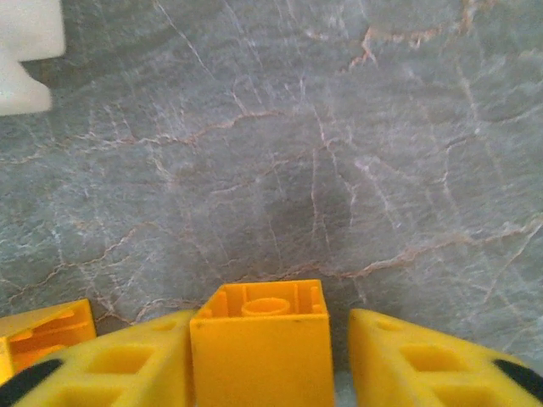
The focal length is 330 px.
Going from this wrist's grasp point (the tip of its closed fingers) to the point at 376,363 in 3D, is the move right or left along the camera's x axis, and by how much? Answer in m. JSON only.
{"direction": "right", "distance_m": 0.022}

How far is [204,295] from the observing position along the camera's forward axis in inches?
4.23

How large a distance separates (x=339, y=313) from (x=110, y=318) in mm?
76

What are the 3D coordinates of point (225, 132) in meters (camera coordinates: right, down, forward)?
(-0.016, -0.022, 0.106)

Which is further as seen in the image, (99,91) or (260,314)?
(99,91)

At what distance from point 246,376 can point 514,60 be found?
0.380 ft

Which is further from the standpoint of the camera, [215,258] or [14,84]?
[215,258]

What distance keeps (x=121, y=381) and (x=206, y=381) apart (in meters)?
0.022

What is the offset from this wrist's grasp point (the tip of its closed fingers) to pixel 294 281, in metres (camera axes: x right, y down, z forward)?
(0.005, -0.011, 0.005)

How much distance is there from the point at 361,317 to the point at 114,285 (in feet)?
0.262

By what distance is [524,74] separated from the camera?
0.098 metres

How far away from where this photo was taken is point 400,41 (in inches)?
3.99

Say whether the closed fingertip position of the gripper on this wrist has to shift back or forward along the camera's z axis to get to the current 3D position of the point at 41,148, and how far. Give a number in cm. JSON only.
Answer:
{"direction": "forward", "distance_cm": 1.8}

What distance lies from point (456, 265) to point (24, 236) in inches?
5.60

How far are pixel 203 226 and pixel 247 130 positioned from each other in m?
0.034

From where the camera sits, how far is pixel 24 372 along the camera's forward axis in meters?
0.060

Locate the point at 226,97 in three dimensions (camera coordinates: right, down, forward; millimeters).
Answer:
(-16, -33, 106)

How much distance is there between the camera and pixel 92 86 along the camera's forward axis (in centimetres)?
11.0

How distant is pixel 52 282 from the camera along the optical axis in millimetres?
112

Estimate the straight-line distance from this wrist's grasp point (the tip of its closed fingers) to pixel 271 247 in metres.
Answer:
0.024

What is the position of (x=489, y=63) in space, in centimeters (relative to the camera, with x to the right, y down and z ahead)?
(6.5, -4.2, 9.9)

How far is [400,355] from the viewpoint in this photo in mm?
66

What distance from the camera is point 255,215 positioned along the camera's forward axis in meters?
0.106

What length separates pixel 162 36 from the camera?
0.108 m
